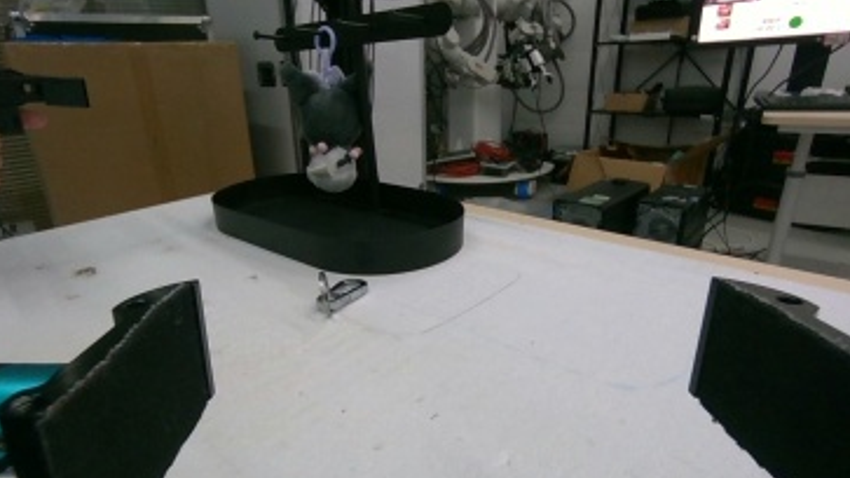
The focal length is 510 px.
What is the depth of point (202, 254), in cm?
46.7
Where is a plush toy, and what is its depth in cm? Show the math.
Location: (321, 90)
Edges: (316, 72), (346, 186)
Apparent size = sqrt((346 - 316)**2 + (186 - 72)**2) = 118 px
Actual size ~ 11.4 cm
Distance from the camera = focal length * actual size / apparent size = 510 * 11.4 / 118 = 49.3 cm
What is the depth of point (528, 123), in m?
3.448
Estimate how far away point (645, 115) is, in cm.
273.8
